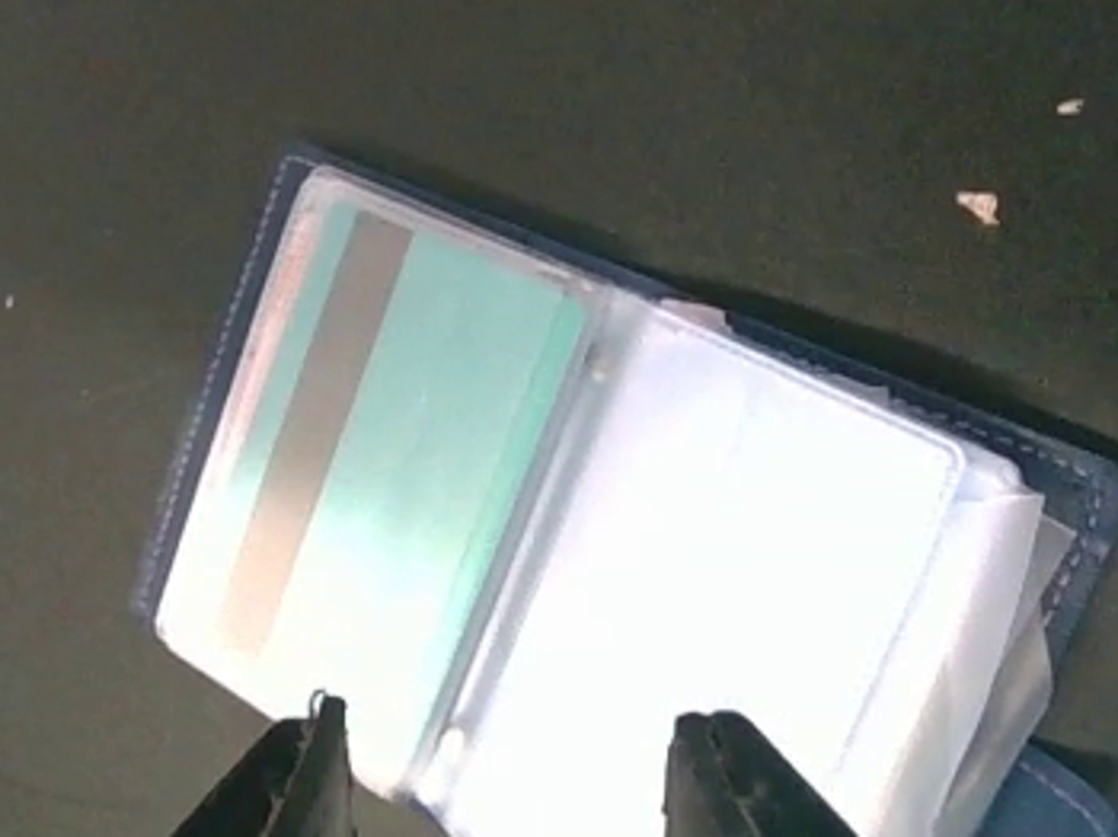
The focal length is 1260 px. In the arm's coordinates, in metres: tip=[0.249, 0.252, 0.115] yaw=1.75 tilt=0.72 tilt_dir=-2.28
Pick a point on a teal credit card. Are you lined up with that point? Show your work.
Teal credit card: at (426, 346)
Where the gripper would land, going straight down: (829, 625)
Gap right in the picture: about -0.067 m
Gap up in the picture: about 0.043 m
Picture right, in the arm's axes = (cos(yaw), sin(yaw)) = (cos(1.75), sin(1.75)) = (-0.178, 0.984)
Picture up, in the arm's axes = (-sin(yaw), cos(yaw)) = (-0.984, -0.178)
Move = gap right * picture right + gap up * picture up = -0.067 * (-0.178, 0.984) + 0.043 * (-0.984, -0.178) = (-0.030, -0.074) m
Target = tip + move = (0.249, 0.252) + (-0.030, -0.074) = (0.219, 0.178) m
Length of the move = sqrt((-0.030)^2 + (-0.074)^2) = 0.080 m
Lined up (within 0.02 m)? 0.080 >= 0.02, so no
